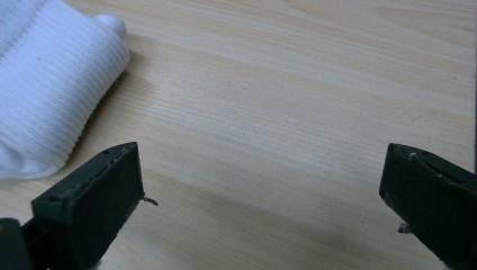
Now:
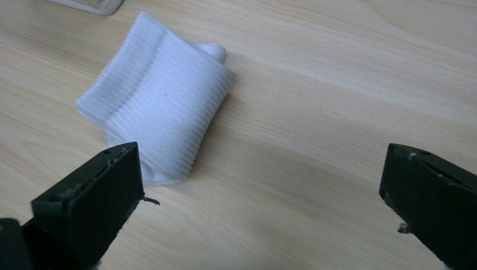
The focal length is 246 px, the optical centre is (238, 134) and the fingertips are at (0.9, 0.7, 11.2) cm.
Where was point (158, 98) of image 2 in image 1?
[32, 65]
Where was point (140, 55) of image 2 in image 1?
[12, 17]
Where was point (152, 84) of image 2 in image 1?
[26, 50]
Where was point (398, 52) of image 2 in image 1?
[304, 31]
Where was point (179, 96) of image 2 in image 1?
[58, 62]
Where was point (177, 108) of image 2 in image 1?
[55, 76]
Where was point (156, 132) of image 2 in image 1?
[25, 104]
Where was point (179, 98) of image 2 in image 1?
[58, 64]
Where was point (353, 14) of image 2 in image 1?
[261, 0]
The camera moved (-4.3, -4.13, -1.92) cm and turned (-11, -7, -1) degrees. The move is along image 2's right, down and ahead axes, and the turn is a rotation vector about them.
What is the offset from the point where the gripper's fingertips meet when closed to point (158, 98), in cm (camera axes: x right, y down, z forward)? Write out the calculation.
Same point in image 1: (32, 65)
Lens distortion: small
Corrected for the turn = (32, 65) rotated by (11, 7, 1) degrees = (68, 16)
Shift in x = 68 - 158 = -90 px
Pixels from centre = 68 - 238 = -170 px
Depth = (focal length · move right - pixels from centre · move ahead) / shift = (246 · (-4.3) - (-170) · (-1.92)) / (-90) = (-1057.8 - 326.4) / (-90) = -1384.2 / (-90) = 15.4 cm
Right of the camera = (x - centre x) · depth / focal length = (158 - 238) · 15.4 / 246 = -5.0 cm
Down from the camera = (y - centre y) · depth / focal length = (98 - 134) · 15.4 / 246 = -2.3 cm
Offset = (right, down, depth) - fingertips = (-5.0, -2.3, 15.4) - (0.9, 0.7, 11.2) = (-5.9, -3.0, 4.2) cm
Between the fingers? no
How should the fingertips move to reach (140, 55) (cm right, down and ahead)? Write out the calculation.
Same point in image 1: (12, 17)
Lens distortion: small
Corrected for the turn = (12, 17) rotated by (11, 7, 1) degrees = (43, -35)
Shift in x = 43 - 140 = -97 px
Pixels from centre = 43 - 238 = -195 px
Depth = (focal length · move right - pixels from centre · move ahead) / shift = (246 · (-4.3) - (-195) · (-1.92)) / (-97) = (-1057.8 - 374.4) / (-97) = -1432.2 / (-97) = 14.8 cm
Right of the camera = (x - centre x) · depth / focal length = (140 - 238) · 14.8 / 246 = -5.9 cm
Down from the camera = (y - centre y) · depth / focal length = (55 - 134) · 14.8 / 246 = -4.8 cm
Offset = (right, down, depth) - fingertips = (-5.9, -4.8, 14.8) - (0.9, 0.7, 11.2) = (-6.8, -5.5, 3.6) cm
Between the fingers? no
